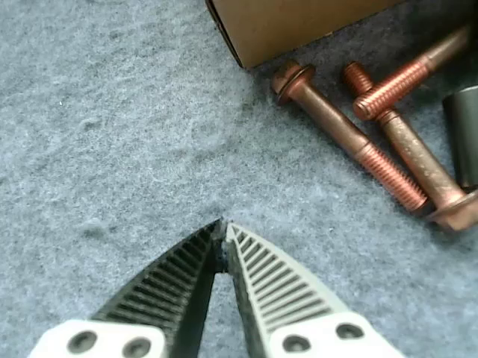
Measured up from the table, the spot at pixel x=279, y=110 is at 0.0 cm.
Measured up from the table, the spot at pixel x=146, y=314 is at 6.0 cm.
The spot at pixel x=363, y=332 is 5.6 cm above the table.
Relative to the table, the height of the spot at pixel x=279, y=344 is 6.3 cm.
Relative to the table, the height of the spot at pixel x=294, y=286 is 4.3 cm.
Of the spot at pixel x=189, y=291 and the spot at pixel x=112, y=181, the spot at pixel x=189, y=291 is higher.
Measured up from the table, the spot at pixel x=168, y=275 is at 4.5 cm.
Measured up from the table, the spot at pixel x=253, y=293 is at 4.6 cm.
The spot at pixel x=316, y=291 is 4.4 cm above the table.
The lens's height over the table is 14.0 cm.
